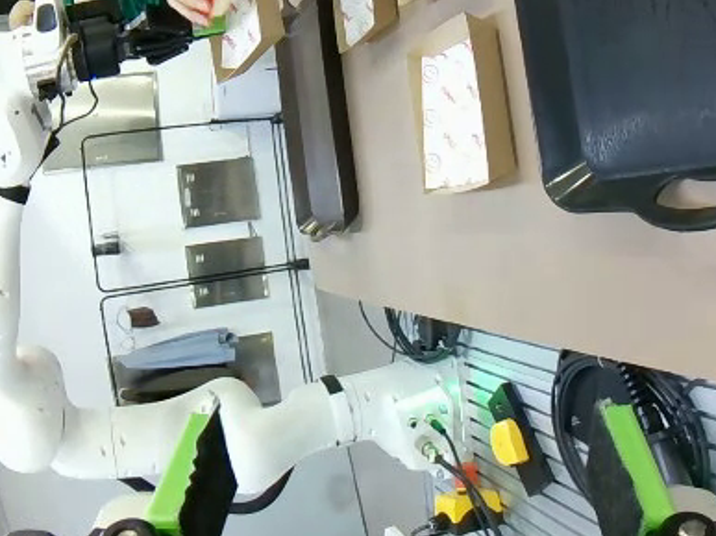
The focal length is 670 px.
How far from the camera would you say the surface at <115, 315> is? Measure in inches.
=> 154.8 in
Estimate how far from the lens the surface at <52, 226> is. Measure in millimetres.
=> 3768 mm
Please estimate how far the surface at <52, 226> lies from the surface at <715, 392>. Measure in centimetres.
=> 390.5 cm
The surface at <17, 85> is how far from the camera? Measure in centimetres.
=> 65.5 cm
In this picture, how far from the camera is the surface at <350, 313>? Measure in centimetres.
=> 381.5 cm
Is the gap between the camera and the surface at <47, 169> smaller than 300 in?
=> yes
